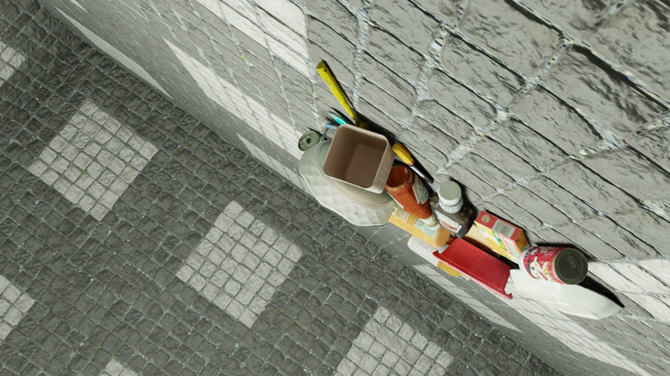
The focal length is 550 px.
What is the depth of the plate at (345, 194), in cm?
103.6
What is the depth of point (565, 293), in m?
0.991
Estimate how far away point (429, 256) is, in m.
1.429
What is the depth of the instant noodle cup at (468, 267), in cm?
118.9
